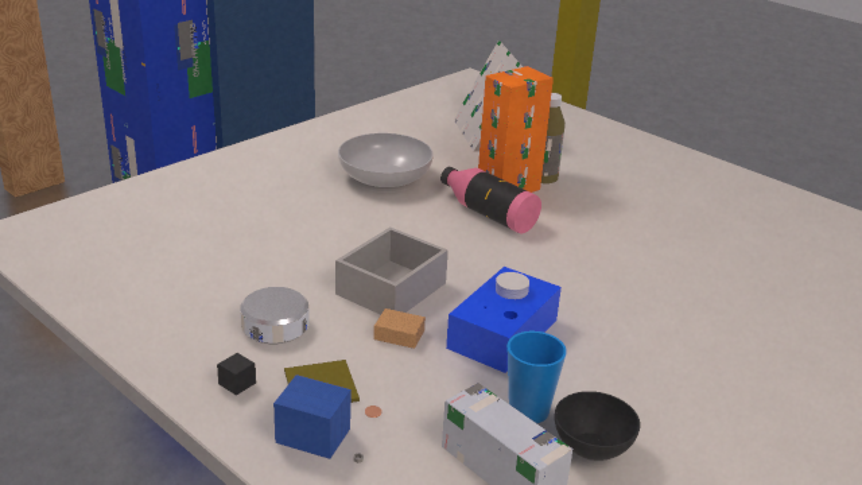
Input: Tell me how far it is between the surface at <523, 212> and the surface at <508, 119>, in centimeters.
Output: 14.9 cm
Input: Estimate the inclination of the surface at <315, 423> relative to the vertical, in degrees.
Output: 1 degree
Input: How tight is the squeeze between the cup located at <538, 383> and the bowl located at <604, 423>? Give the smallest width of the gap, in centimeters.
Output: 1.5 cm
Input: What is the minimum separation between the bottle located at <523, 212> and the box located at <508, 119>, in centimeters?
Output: 1.1 cm
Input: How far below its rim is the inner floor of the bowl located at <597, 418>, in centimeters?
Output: 3.9 cm
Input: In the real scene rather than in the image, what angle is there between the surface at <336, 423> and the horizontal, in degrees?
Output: 89 degrees
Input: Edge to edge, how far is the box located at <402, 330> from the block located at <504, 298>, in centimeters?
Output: 3.6 cm
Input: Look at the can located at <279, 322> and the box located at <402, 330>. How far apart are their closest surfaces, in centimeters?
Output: 8.5 cm
